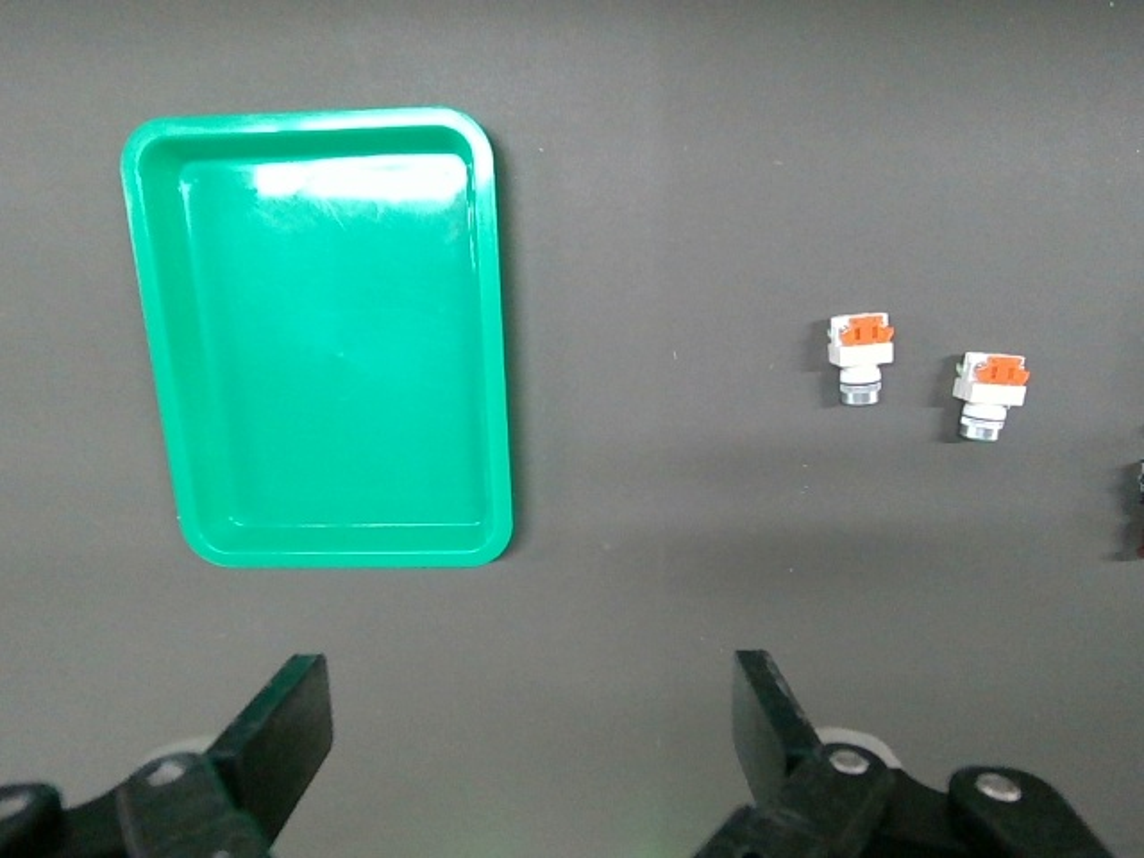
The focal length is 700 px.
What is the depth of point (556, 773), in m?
0.611
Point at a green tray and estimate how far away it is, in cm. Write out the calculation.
Location: (315, 249)
Opposite edges: (305, 113), (328, 565)
Size in pixels = √((328 − 305)² + (565 − 113)²) = 453 px
True size ≈ 33.2 cm
Depth = focal length × true size / size in pixels = 700 × 33.2 / 453 = 51.3 cm
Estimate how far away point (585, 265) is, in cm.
50.6
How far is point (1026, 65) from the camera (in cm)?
45.9
